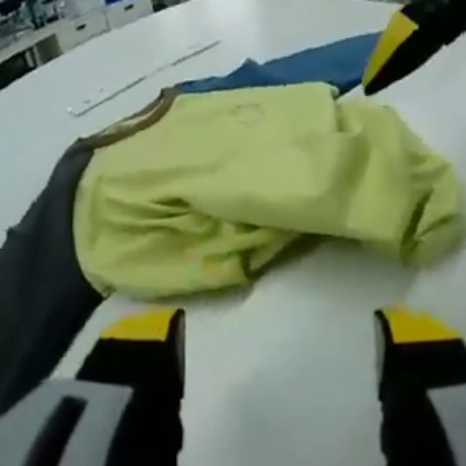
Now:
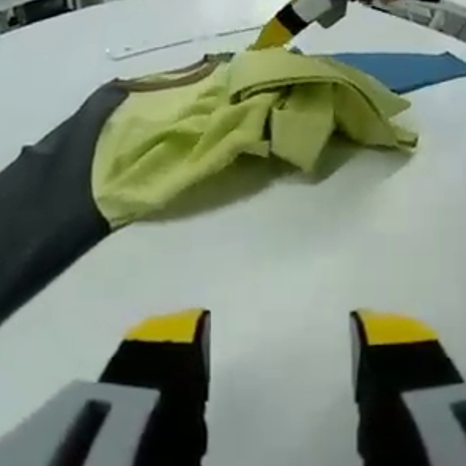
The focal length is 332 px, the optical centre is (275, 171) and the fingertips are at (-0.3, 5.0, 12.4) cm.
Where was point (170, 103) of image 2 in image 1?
[136, 151]
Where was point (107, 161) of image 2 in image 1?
[86, 228]
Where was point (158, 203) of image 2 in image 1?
[143, 261]
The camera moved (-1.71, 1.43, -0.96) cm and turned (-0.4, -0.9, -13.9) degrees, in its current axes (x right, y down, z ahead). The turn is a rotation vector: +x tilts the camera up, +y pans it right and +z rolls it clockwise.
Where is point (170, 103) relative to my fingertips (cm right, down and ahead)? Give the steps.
Same point in image 1: (136, 151)
Lens distortion: too large to triangulate
Depth ≈ 30.9 cm
Right of the camera ≈ -10.3 cm
Down from the camera ≈ -6.7 cm
From the fingertips = (right, down, depth) - fingertips = (-10.3, -6.7, 30.9) - (-0.3, 5.0, 12.4) = (-10.0, -11.7, 18.5) cm
Between the fingers? no
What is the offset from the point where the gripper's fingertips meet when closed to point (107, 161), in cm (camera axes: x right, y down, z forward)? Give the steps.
Same point in image 1: (86, 228)
Lens distortion: too large to triangulate
Depth ≈ 23.1 cm
Right of the camera ≈ -12.9 cm
Down from the camera ≈ -0.8 cm
From the fingertips = (right, down, depth) - fingertips = (-12.9, -0.8, 23.1) - (-0.3, 5.0, 12.4) = (-12.6, -5.8, 10.7) cm
Between the fingers? no
